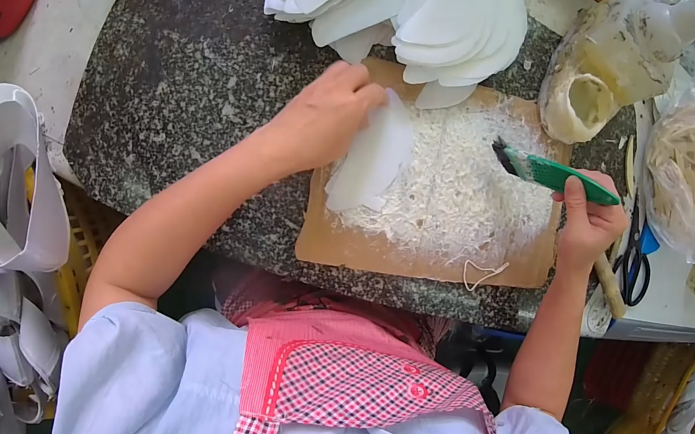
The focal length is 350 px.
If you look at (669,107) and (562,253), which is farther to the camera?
(669,107)

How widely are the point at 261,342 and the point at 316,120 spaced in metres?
0.176

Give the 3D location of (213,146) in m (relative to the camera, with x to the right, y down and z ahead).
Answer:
(-0.136, -0.068, 0.329)

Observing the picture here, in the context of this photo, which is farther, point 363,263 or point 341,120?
point 363,263

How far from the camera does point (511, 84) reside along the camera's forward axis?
1.126 feet

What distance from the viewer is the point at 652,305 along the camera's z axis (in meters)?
0.431

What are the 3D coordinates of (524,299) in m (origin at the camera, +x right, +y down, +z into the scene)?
(0.215, 0.108, 0.384)

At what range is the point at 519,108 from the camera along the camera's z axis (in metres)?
0.342

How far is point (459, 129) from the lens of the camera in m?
0.338

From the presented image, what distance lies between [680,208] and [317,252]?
50.3 centimetres

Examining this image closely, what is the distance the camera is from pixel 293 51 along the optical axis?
0.321 metres

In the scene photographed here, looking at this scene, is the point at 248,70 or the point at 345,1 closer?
the point at 345,1

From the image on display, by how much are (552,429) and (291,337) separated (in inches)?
9.96

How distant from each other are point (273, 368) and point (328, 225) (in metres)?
0.156

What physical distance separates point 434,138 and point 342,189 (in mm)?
106

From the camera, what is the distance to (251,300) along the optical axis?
425mm

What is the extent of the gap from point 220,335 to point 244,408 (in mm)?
73

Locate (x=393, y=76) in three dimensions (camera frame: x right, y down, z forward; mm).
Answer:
(45, -141, 328)

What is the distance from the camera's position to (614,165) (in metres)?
0.371

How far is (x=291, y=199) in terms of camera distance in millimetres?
345

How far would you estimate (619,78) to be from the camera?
0.276 meters
